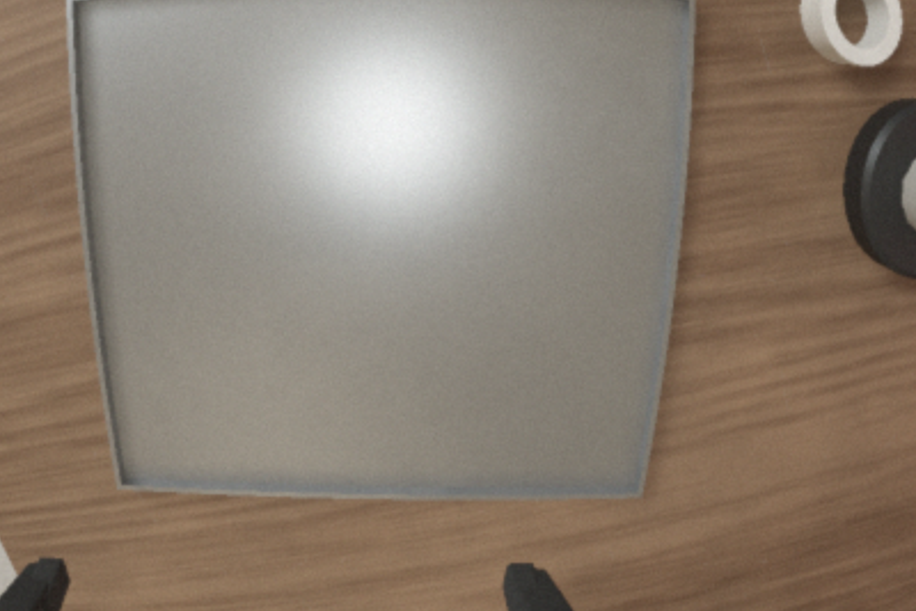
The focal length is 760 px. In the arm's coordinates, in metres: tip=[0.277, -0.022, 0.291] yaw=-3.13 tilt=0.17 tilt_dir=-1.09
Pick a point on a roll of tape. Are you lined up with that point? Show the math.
Roll of tape: pixel (875, 8)
Spot straight below the gripper: (348, 277)
Offset right in the picture ≈ 0.244 m
Offset up in the picture ≈ 0.147 m
Picture right, in the arm's axes = (cos(yaw), sin(yaw)) = (cos(-3.13), sin(-3.13)) = (-1.000, -0.012)
Picture up, in the arm's axes = (-sin(yaw), cos(yaw)) = (0.012, -1.000)
Move = offset right × picture right + offset up × picture up = 0.244 × (-1.000, -0.012) + 0.147 × (0.012, -1.000) = (-0.242, -0.150) m
New position = tip + move = (0.277, -0.022) + (-0.242, -0.150) = (0.035, -0.172) m
Distance to move = √((-0.242)² + (-0.150)²) = 0.285 m
Lined up (within 0.02 m)? 0.285 ≥ 0.02, so no
